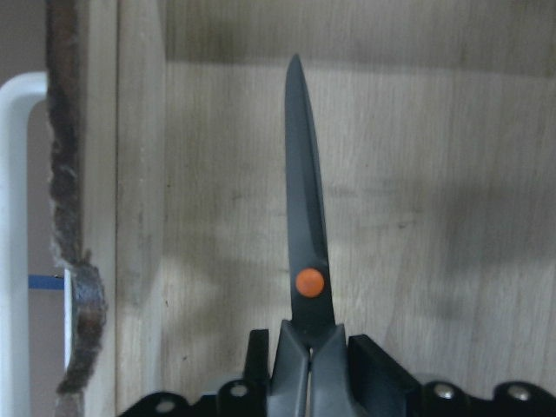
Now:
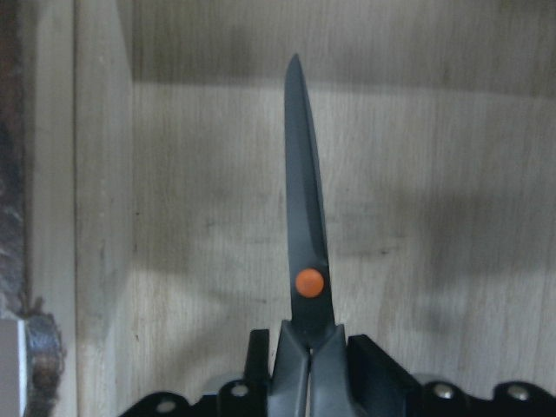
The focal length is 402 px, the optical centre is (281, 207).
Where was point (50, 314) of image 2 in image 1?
[96, 268]
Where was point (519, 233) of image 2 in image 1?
[532, 210]
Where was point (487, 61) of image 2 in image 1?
[503, 43]
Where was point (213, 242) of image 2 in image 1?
[239, 214]
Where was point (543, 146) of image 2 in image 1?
out of view
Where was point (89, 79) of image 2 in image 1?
[130, 53]
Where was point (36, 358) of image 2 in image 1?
[80, 310]
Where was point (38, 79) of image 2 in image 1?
[90, 49]
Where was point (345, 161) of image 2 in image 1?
[365, 138]
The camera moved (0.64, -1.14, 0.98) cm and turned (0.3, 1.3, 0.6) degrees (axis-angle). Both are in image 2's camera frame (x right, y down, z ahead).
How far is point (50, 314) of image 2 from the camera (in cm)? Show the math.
Match in image 1: (96, 268)
Lens distortion: small
Without the rotation = (96, 268) rotated by (-0.3, -1.3, -0.6) degrees = (85, 273)
Parallax in y = 273 - 314 = -41 px
Pixels from centre = 273 - 207 = 66 px
Depth = (focal length × move down - pixels from centre × move ahead) / parallax = (402 × (-1.14) - 66 × 0.98) / (-41) = (-458.28 - 64.68) / (-41) = -522.96 / (-41) = 12.8 cm
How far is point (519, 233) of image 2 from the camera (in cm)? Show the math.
Match in image 1: (532, 210)
Lens distortion: small
Without the rotation = (532, 210) rotated by (-0.3, -1.3, -0.6) degrees = (520, 210)
Parallax in y = 210 - 233 = -23 px
Pixels from centre = 210 - 207 = 3 px
Depth = (focal length × move down - pixels from centre × move ahead) / parallax = (402 × (-1.14) - 3 × 0.98) / (-23) = (-458.28 - 2.94) / (-23) = -461.22 / (-23) = 20.1 cm
